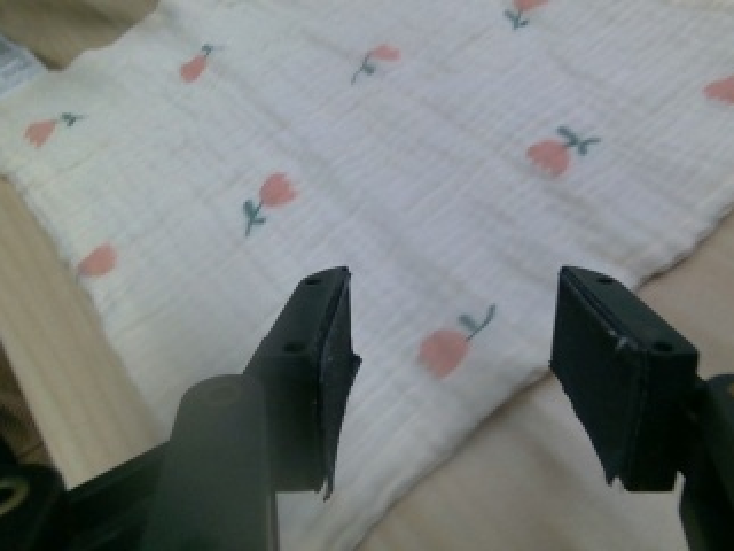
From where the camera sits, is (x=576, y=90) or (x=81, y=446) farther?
(x=576, y=90)

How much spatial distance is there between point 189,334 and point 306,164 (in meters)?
0.077

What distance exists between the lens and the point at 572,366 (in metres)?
0.090

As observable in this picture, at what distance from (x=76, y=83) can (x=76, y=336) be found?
0.157 m

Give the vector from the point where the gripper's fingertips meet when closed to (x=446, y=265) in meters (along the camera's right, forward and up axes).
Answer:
(0.008, 0.051, 0.010)

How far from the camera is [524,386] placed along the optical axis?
0.450 ft

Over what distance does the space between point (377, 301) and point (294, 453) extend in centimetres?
9.2

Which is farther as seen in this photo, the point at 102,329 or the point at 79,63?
the point at 79,63

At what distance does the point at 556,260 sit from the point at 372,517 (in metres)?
0.093

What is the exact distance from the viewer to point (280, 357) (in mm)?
71

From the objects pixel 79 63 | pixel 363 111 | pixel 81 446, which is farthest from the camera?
pixel 79 63

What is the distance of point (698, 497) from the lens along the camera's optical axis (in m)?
0.062

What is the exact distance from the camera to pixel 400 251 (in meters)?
0.169

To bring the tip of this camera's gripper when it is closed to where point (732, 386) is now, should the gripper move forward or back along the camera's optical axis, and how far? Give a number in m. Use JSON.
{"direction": "back", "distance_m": 0.048}

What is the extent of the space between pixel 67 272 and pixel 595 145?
203 millimetres

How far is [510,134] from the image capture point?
18.5cm

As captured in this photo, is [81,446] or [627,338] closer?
[627,338]

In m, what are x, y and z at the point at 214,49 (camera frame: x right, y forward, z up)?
(-0.075, 0.254, 0.112)

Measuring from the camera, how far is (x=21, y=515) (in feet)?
0.175

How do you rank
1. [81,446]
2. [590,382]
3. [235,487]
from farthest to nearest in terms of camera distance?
[81,446], [590,382], [235,487]

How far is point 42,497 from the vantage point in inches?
2.19

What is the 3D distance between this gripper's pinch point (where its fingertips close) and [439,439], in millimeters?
46

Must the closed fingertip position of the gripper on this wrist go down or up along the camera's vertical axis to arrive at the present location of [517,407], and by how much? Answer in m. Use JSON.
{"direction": "down", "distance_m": 0.030}

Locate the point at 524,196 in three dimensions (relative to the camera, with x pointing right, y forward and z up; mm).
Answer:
(55, 168, 27)

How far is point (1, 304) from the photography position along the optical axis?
19.9 centimetres

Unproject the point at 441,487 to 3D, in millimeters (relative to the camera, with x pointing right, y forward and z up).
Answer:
(20, 130, -56)

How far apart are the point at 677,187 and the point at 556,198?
4.0cm
